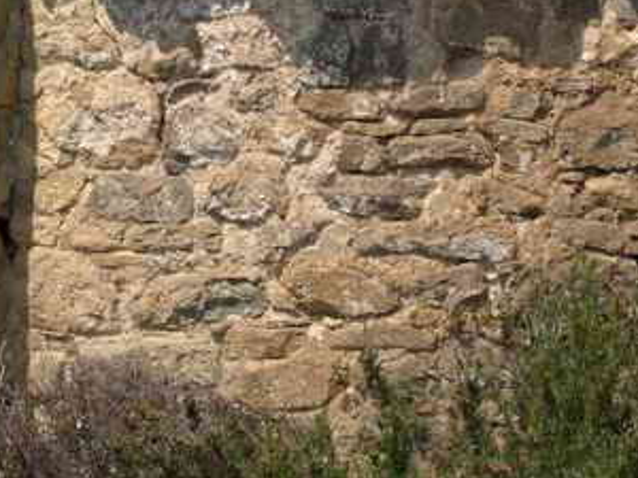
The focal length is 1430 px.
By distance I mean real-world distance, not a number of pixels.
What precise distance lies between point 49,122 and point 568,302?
199 centimetres

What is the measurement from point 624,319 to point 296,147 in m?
1.26

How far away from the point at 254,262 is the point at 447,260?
0.69 meters

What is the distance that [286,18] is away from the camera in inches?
205

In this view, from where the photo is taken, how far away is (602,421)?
16.1 feet

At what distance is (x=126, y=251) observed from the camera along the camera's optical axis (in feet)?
17.5

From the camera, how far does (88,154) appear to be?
534 cm

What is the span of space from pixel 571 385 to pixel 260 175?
129 cm

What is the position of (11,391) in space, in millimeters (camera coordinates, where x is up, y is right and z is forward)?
(-575, -1140, 5270)

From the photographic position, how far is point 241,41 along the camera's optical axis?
523 centimetres

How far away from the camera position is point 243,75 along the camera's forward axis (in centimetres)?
524

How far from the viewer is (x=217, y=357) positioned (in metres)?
5.28

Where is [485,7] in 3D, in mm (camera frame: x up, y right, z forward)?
(834, 592, 5230)

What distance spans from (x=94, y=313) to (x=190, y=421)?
2.74 ft

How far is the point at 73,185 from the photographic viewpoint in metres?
5.37

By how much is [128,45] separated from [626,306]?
6.56 ft

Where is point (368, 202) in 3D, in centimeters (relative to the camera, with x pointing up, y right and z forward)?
(13, 17, 521)

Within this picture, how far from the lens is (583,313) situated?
5.02 m
